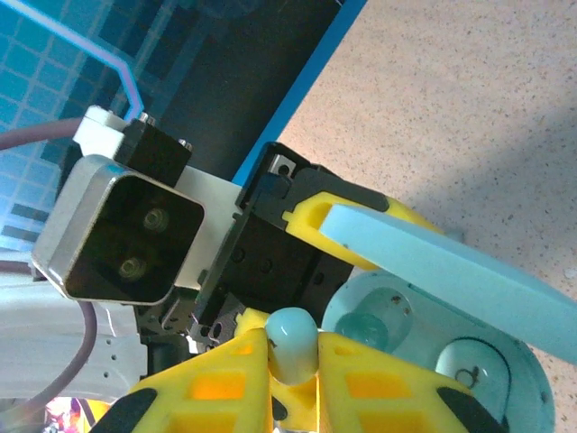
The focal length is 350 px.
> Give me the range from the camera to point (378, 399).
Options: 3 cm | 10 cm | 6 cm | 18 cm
6 cm
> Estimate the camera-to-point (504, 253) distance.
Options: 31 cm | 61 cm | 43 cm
31 cm
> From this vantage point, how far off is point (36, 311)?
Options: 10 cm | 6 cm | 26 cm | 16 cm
26 cm
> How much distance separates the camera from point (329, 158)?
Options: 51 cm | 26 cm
51 cm
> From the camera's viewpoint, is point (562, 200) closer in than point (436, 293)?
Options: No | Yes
No
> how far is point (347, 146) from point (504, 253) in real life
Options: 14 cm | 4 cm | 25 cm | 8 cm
25 cm
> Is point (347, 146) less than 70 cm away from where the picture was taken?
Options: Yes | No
Yes
